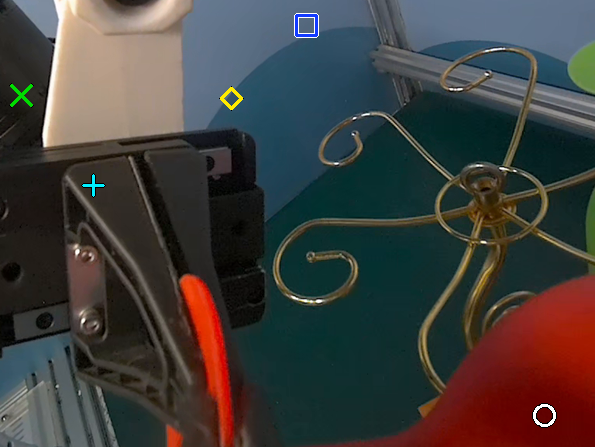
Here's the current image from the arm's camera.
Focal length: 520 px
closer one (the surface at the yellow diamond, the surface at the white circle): the surface at the white circle
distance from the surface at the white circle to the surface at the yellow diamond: 746 millimetres
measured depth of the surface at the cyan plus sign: 149 millimetres
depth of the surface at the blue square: 842 millimetres
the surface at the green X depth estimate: 205 millimetres
